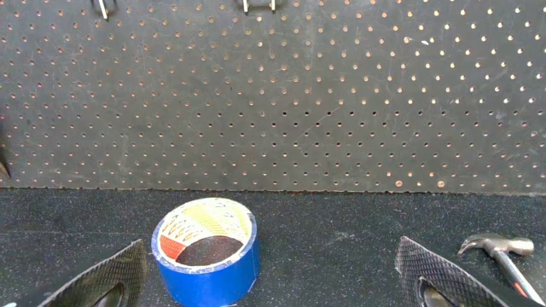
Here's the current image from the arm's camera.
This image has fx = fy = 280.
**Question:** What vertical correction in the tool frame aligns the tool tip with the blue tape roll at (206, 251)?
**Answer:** down by 15.0 cm

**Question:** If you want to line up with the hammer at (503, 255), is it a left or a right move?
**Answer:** right

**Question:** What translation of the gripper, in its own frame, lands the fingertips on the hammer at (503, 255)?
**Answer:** right by 21.1 cm, then down by 12.7 cm, then forward by 11.2 cm

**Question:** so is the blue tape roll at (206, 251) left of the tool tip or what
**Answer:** yes

